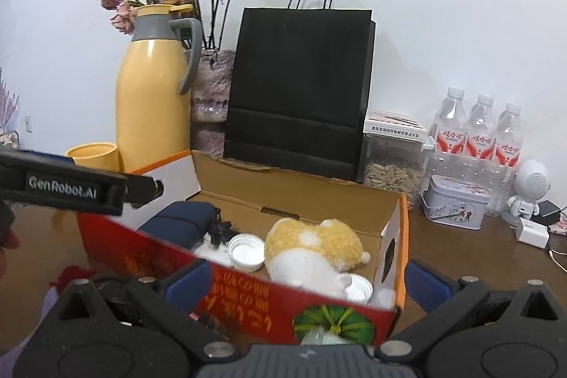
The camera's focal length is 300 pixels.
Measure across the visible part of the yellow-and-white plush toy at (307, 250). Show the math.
Physical span ≈ 9.8 cm
Edges: (265, 240), (357, 264)
Apparent span = √((357 - 265)² + (264 - 240)²) = 95 px
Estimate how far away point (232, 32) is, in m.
0.612
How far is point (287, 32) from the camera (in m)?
0.486
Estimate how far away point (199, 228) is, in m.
0.320
